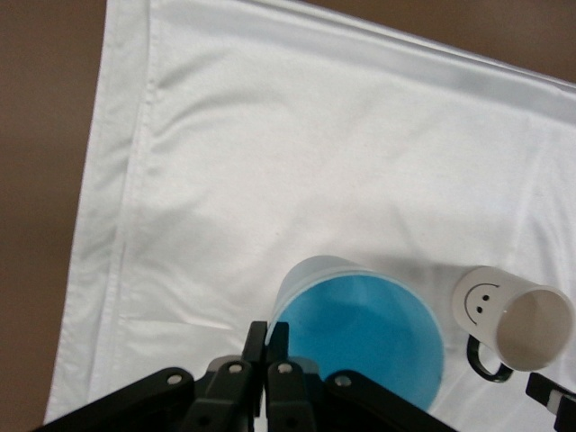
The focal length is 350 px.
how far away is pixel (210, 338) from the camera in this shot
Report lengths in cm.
Around 40.7 centimeters.
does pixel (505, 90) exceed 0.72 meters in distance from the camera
No.
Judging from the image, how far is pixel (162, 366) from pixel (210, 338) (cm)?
Around 6.5 centimeters.
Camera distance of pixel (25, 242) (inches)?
Around 14.6 inches.
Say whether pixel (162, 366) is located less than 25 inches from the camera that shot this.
Yes.
